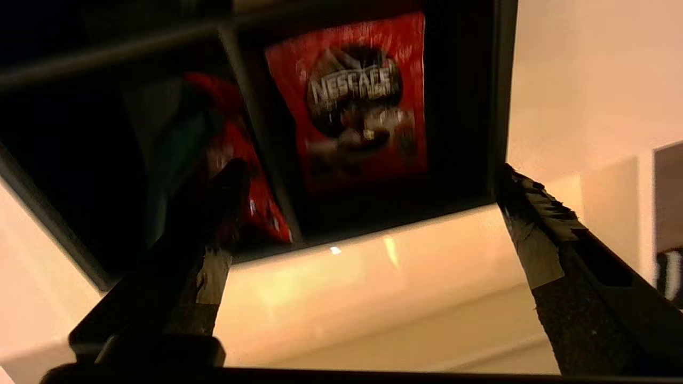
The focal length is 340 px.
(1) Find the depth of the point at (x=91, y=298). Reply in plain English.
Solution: The range from the camera to the point at (x=91, y=298) is 0.194 m.
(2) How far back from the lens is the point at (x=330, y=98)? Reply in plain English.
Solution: From the lens, the point at (x=330, y=98) is about 0.156 m away.
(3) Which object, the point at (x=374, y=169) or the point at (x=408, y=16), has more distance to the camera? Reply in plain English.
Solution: Of the point at (x=374, y=169) and the point at (x=408, y=16), the one farther from the camera is the point at (x=374, y=169).
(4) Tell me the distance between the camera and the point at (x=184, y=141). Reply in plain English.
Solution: The estimated depth of the point at (x=184, y=141) from the camera is 0.157 m.
